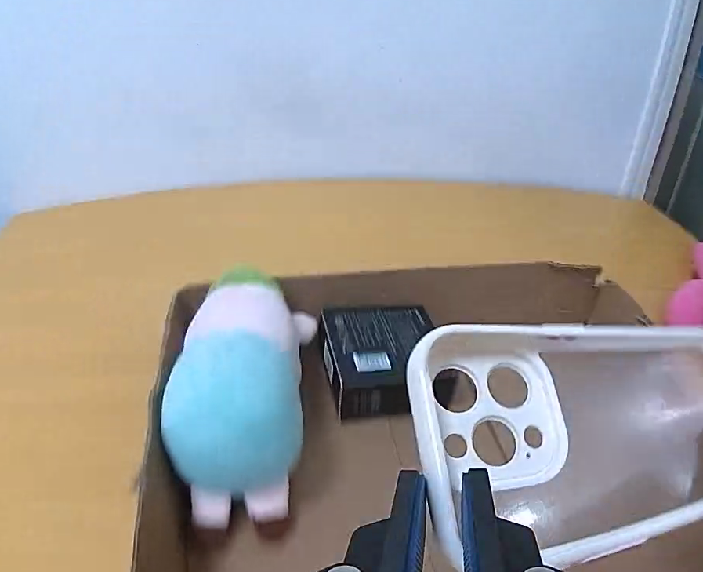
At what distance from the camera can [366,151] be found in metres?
0.89

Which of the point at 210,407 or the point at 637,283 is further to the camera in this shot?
the point at 637,283

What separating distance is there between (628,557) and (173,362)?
38.1 cm

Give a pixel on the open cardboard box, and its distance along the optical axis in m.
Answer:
(165, 551), 0.253 m

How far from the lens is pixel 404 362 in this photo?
15.58 inches

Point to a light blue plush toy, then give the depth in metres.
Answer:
(232, 402), 0.285 metres

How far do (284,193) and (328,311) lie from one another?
17.40 inches

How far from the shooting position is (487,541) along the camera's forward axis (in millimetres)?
85

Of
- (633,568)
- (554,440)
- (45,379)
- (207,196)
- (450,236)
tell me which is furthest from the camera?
(207,196)

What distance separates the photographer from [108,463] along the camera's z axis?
0.36 m

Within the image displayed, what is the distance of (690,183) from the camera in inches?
36.49

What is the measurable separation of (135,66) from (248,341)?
0.67 m

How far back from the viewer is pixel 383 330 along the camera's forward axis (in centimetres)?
42.9

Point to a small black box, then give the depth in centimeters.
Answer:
(369, 358), 39.7 centimeters

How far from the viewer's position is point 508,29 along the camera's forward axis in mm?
783

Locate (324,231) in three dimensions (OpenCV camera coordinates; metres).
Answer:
(-0.042, -0.082, 0.717)

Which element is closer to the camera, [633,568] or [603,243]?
[633,568]

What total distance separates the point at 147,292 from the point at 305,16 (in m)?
0.51

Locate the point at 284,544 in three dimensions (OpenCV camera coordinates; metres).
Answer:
(-0.053, 0.174, 0.296)

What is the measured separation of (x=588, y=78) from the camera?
0.85 metres
